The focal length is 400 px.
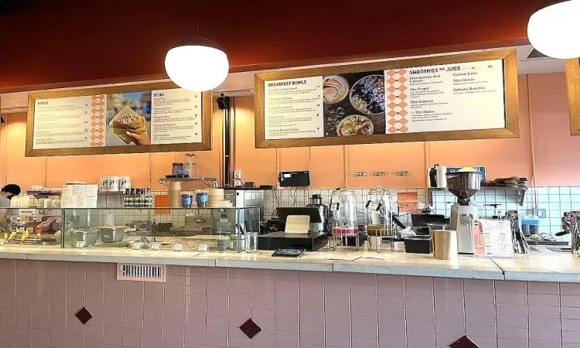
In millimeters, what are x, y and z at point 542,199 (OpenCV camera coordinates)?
(3357, 334, 5273)

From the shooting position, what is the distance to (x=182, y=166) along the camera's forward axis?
6383mm

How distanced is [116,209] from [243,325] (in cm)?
130

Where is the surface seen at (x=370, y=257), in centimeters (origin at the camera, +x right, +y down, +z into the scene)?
(48, 50, 237)

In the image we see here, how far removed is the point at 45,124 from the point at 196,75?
1881 millimetres

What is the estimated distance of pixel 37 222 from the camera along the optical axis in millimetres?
3145

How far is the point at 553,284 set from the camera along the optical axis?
78.2 inches

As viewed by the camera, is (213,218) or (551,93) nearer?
(213,218)

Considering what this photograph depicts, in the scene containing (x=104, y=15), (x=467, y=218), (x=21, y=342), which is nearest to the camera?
(x=467, y=218)

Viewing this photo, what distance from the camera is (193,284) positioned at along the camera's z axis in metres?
2.54

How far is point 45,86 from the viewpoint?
12.0ft

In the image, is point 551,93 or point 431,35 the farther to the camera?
point 551,93

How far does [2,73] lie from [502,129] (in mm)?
4281

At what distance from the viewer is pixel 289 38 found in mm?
3000

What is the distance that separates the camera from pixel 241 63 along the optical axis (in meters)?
3.10

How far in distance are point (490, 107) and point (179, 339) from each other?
8.45ft

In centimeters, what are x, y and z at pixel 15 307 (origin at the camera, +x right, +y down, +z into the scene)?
(-201, 98, 290)

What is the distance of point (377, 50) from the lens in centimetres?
286

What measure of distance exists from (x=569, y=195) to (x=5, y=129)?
30.9 feet

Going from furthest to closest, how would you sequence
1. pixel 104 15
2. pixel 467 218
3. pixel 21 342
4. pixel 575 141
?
pixel 575 141
pixel 104 15
pixel 21 342
pixel 467 218

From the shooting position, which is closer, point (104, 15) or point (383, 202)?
point (383, 202)

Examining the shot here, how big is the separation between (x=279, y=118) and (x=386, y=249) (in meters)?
1.27

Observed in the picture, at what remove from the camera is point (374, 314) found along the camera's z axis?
2.22m
